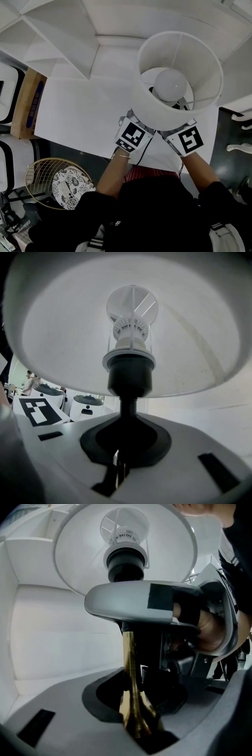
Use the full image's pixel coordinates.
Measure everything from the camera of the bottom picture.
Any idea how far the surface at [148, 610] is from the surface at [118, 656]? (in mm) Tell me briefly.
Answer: Just about 482 mm.
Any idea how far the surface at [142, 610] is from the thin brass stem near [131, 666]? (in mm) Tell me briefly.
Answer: Just about 68 mm.
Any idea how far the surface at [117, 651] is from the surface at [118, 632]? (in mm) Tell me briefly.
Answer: Just about 125 mm.
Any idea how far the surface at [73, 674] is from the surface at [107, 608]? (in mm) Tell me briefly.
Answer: Just about 406 mm.
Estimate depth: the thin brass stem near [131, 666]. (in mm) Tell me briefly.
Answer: Approximately 86 mm.
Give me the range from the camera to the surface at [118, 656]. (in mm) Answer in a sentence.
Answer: I'd estimate 495 mm.
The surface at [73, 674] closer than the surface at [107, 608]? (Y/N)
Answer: N
